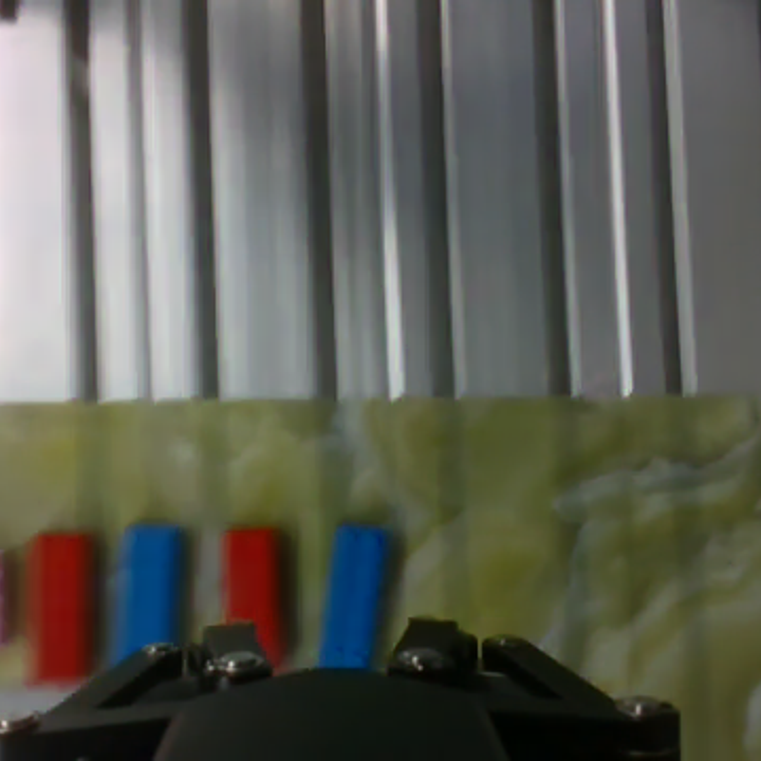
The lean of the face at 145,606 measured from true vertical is 86 deg.
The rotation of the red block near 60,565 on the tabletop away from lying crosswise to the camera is 89 deg.
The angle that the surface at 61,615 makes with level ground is 6 deg.
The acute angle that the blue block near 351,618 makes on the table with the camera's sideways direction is 85 deg.
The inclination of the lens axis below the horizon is 84 deg.
